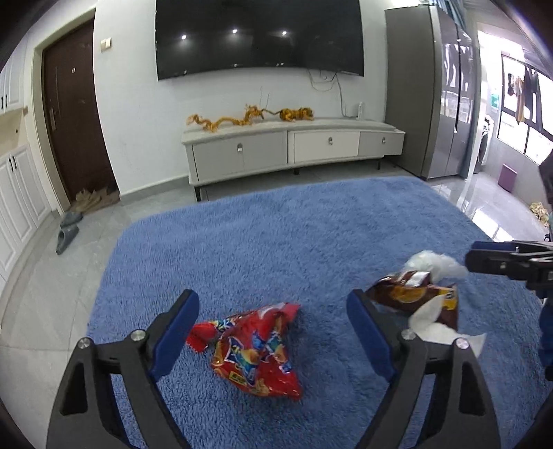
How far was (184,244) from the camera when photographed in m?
0.247

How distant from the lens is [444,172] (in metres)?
1.574

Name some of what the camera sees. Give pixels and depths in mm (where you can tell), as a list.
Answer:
- brown door (76, 114)
- red snack bag (258, 349): 98 mm
- low TV cabinet (294, 149): 1325 mm
- brown snack bag (411, 297): 142 mm
- white plastic wad (432, 264): 164 mm
- blue rug (294, 235): 253 mm

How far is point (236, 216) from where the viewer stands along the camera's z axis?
0.943ft

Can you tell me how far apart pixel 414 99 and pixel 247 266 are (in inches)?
81.36

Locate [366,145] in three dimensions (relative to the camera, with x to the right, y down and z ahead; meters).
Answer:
(0.748, -0.703, 1.501)

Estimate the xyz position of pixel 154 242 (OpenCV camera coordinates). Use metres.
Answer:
(-0.158, 0.013, 0.251)

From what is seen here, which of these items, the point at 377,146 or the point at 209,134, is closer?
the point at 209,134

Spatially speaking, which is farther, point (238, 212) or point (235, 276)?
point (238, 212)

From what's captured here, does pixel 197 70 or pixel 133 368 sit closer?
pixel 133 368

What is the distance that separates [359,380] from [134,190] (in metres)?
1.681

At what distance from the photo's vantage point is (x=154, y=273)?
0.690 feet

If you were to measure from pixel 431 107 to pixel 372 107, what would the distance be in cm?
60.0

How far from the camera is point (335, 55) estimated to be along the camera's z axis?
1.165m

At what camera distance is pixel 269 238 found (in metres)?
0.250

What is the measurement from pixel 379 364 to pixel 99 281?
117.5 cm

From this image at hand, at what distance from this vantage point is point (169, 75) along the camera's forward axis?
92.5 cm

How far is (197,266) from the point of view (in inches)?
8.59
